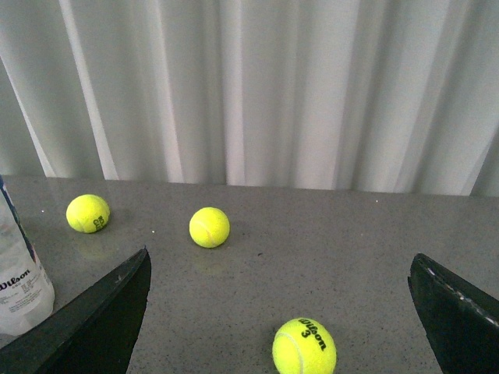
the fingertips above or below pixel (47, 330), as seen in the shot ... above
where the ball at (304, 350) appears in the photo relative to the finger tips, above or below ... below
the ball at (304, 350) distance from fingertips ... 25.1 cm
